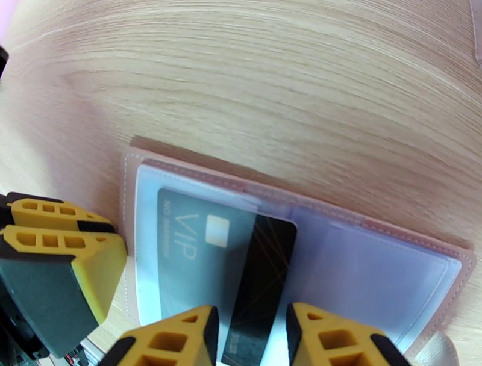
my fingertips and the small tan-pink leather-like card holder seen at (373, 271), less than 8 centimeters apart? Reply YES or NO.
YES
